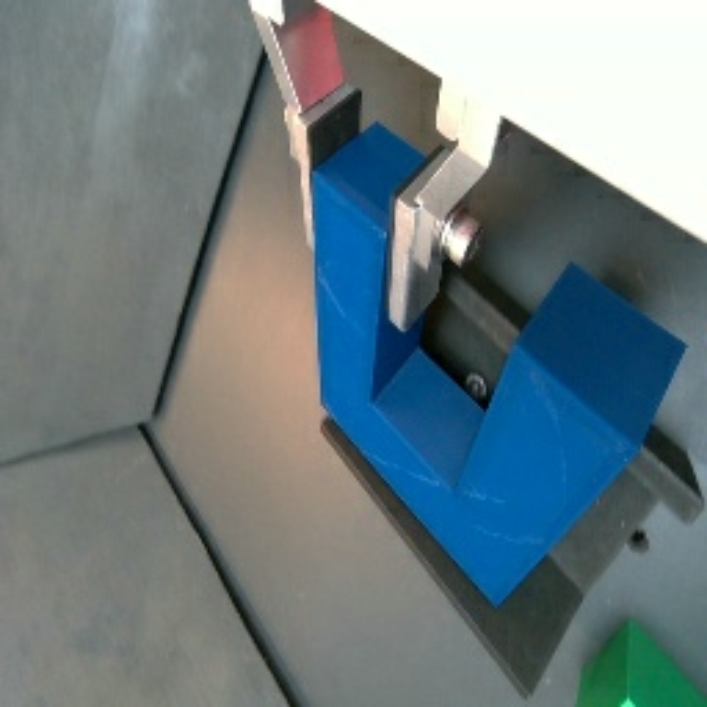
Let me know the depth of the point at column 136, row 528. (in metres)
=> 0.325m
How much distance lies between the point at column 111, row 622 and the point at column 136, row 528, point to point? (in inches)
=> 1.9in
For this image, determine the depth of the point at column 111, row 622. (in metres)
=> 0.299m
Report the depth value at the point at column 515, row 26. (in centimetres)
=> 6.8cm
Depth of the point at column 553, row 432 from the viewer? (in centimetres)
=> 10.6cm
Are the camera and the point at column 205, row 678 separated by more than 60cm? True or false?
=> False
